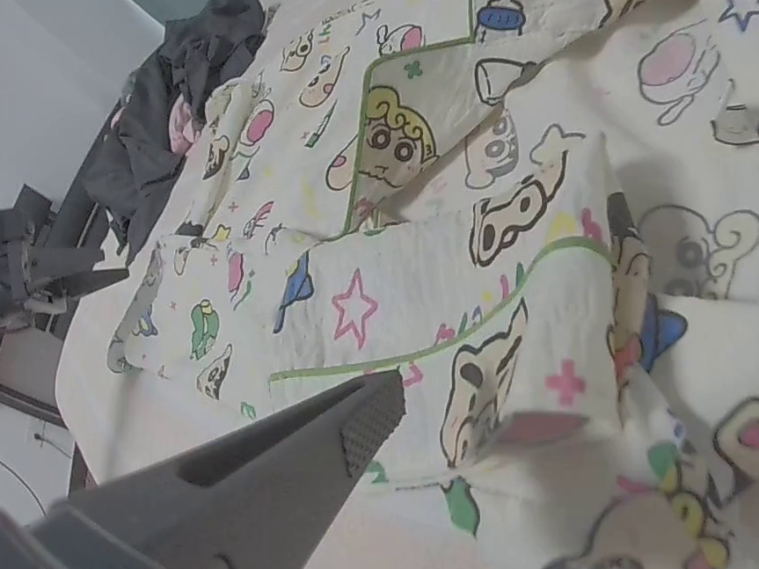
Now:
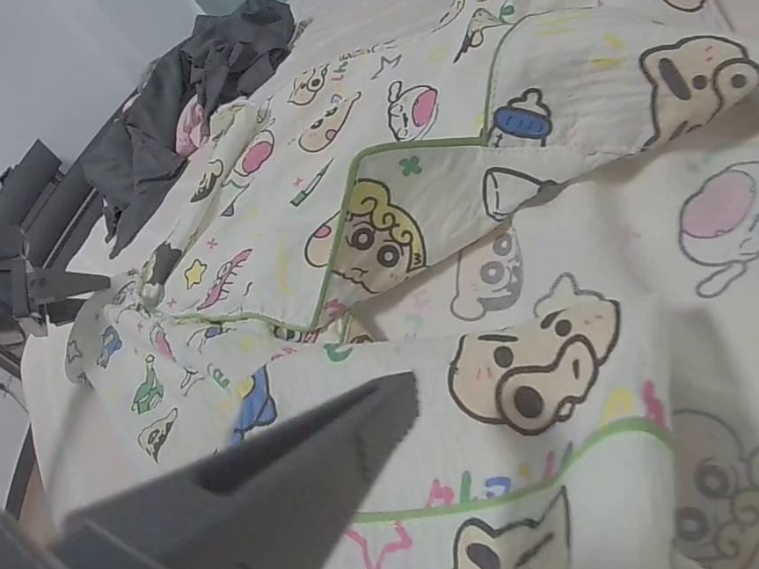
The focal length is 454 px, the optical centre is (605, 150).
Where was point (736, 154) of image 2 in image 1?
[678, 22]
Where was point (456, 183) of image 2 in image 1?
[453, 79]
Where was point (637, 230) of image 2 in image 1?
[606, 89]
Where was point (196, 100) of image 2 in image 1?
[182, 99]
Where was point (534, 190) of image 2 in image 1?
[518, 72]
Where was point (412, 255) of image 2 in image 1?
[423, 147]
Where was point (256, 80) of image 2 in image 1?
[239, 66]
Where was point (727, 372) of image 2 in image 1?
[687, 170]
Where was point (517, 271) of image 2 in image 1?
[514, 141]
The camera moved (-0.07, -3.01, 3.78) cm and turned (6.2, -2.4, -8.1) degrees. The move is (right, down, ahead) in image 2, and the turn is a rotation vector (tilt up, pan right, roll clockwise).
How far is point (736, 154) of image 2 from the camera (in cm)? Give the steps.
In image 1: (678, 22)
Lens distortion: small
Without the rotation = (678, 22) rotated by (-6.2, 2.4, 8.1) degrees = (709, 85)
Shift in y = 85 − 154 = -69 px
Pixels from centre = 85 − 150 = -65 px
Depth = (focal length × move down − pixels from centre × move ahead) / shift = (454 × (-3.01) − (-65) × 3.78) / (-69) = (-1366.54 − (-245.7)) / (-69) = -1120.84 / (-69) = 16.2 cm
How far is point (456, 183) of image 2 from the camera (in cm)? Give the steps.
In image 1: (453, 79)
Lens distortion: small
Without the rotation = (453, 79) rotated by (-6.2, 2.4, 8.1) degrees = (483, 110)
Shift in y = 110 − 183 = -73 px
Pixels from centre = 110 − 150 = -40 px
Depth = (focal length × move down − pixels from centre × move ahead) / shift = (454 × (-3.01) − (-40) × 3.78) / (-73) = (-1366.54 − (-151.2)) / (-73) = -1215.34 / (-73) = 16.6 cm
